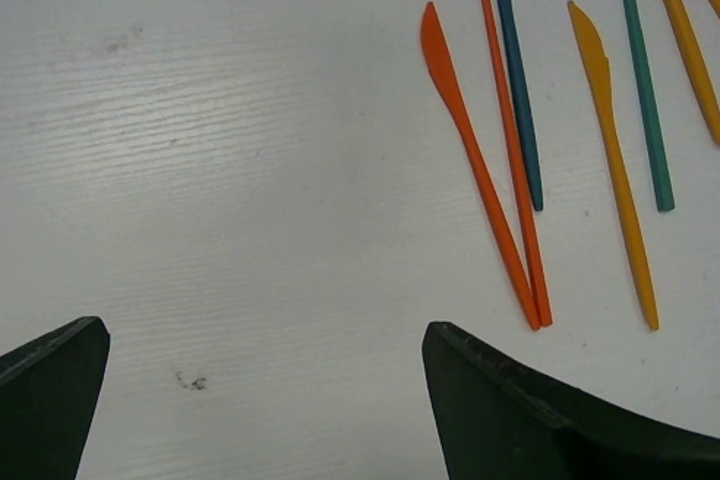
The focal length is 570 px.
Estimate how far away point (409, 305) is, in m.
0.307
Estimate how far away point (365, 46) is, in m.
0.308
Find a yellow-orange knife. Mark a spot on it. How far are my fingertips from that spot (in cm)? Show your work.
Where the fingertips would meet: at (263, 331), depth ≈ 14.9 cm
Yellow-orange knife: at (589, 38), depth ≈ 31.3 cm
Forward = object depth - fingertip depth = 31.3 - 14.9 = 16.4 cm
Right of the fingertips ≈ 17.4 cm
Down from the fingertips ≈ -14.3 cm
Distance = √(forward² + right² + down²) = √(16.4² + 17.4² + (-14.3)²) = 27.9 cm
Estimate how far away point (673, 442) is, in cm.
7.0
